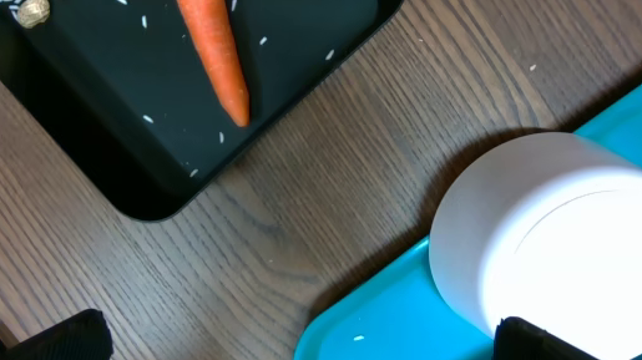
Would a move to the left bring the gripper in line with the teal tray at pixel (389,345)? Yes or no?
No.
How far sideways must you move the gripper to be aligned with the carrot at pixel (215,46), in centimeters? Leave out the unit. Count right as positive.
-4.5
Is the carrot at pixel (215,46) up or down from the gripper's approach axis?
up
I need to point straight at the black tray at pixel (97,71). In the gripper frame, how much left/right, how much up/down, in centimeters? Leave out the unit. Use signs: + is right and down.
(-12.0, -3.1)
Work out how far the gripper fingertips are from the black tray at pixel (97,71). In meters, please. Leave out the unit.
0.212
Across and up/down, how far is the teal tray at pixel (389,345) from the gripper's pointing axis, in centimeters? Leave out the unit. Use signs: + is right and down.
(5.3, 12.0)
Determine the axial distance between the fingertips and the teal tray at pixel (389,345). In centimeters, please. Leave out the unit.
10.7
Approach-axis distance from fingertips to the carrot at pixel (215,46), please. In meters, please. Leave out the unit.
0.151
